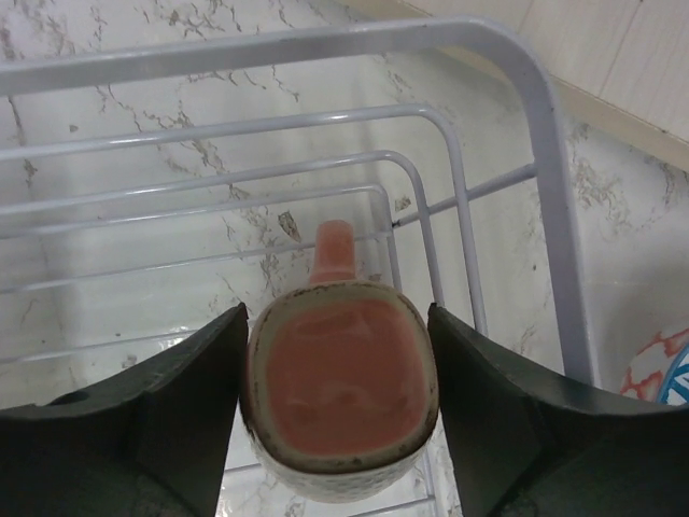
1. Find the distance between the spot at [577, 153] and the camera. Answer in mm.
around 212 mm
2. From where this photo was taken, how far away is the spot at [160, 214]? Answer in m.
around 0.194 m
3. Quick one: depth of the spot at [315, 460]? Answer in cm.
around 9.4 cm
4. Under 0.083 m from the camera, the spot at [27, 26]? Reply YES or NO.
NO
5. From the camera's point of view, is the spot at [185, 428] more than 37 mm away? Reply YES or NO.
YES
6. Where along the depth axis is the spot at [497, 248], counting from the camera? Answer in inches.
around 8.2 in
